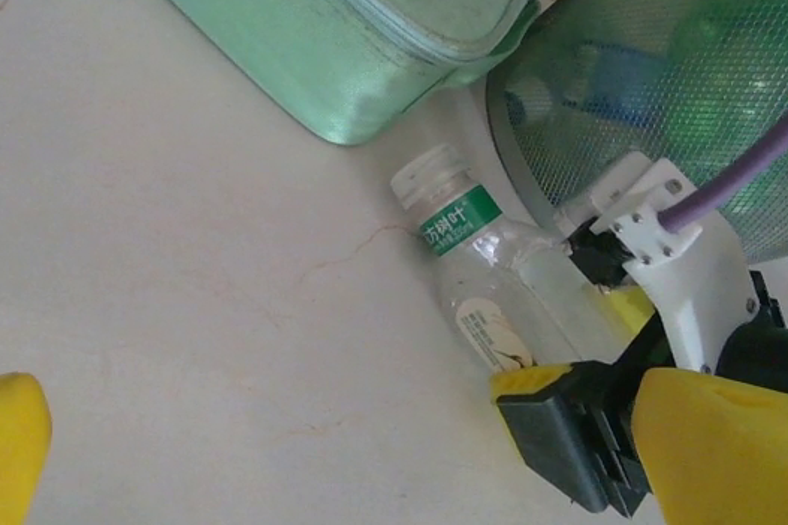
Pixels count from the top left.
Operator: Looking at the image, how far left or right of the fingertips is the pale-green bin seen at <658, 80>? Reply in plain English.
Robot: Just about 6.5 inches right.
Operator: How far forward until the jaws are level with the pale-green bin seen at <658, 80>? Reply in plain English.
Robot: Close to 8.9 inches.
